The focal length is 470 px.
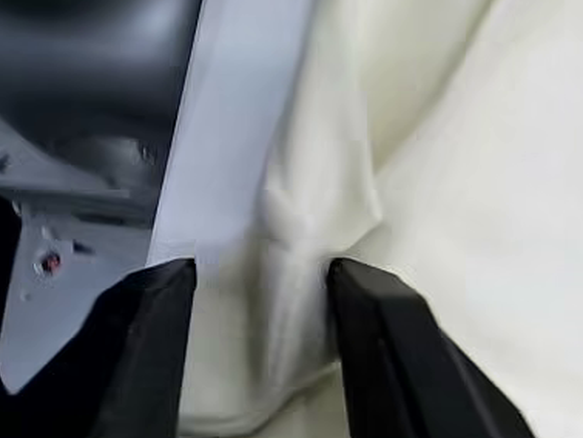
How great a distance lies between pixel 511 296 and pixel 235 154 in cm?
6.9

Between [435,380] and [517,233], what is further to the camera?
[517,233]

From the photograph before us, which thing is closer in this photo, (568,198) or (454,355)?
(454,355)

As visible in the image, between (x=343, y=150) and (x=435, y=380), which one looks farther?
(x=343, y=150)

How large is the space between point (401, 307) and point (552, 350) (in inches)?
2.13

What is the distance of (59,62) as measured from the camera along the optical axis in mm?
133

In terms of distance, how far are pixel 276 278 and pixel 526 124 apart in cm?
7.1

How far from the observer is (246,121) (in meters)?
0.11

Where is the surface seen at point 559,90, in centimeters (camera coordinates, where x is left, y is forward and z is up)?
(-6.4, 11.7, 3.1)

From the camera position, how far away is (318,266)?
0.09 metres

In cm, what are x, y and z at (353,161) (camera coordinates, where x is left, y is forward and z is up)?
(-1.3, 9.9, 1.2)

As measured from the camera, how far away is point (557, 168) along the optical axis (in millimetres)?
114

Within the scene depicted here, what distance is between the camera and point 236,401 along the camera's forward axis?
0.305 ft

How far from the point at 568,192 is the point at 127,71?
11.7 cm

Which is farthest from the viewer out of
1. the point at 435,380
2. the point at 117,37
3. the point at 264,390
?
the point at 117,37

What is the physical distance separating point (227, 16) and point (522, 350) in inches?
3.99

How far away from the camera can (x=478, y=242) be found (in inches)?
4.20

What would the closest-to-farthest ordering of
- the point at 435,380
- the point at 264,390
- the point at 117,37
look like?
the point at 435,380 < the point at 264,390 < the point at 117,37

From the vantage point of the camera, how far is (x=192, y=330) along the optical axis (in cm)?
9.7

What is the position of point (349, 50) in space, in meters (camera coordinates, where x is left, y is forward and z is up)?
(-0.013, 0.106, 0.037)

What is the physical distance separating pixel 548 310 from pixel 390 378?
0.202ft

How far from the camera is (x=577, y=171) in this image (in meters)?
0.12

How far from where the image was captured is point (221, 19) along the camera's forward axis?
114 millimetres
